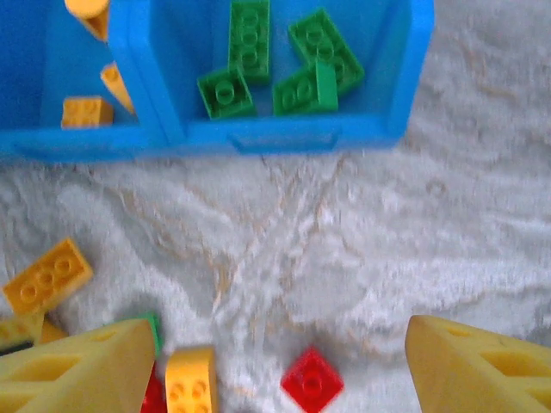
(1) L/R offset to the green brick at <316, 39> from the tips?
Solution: right by 31 millimeters
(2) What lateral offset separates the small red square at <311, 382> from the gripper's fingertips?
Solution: right by 23 millimeters
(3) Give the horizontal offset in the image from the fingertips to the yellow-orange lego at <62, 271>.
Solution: left by 163 millimeters
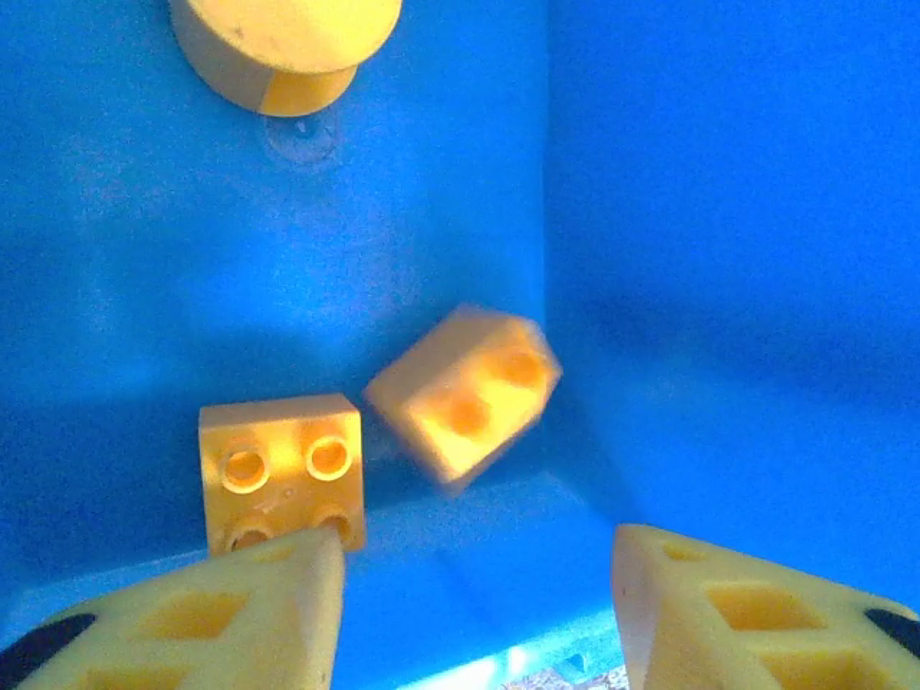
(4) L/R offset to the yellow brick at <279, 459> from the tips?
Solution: left by 39 millimeters
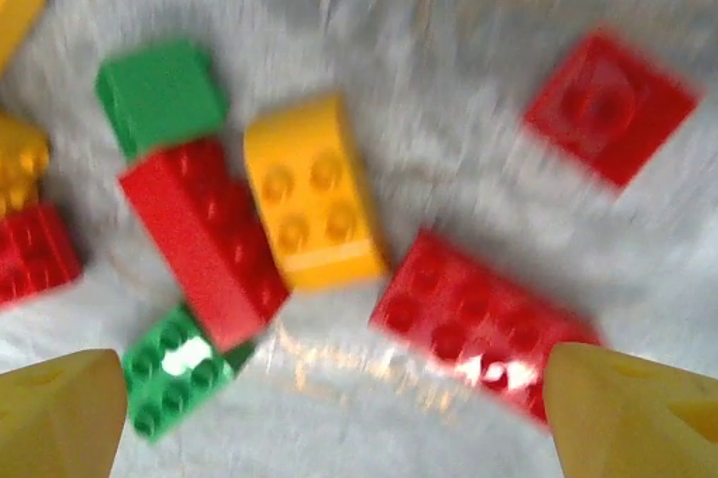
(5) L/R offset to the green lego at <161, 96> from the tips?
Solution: left by 53 millimeters
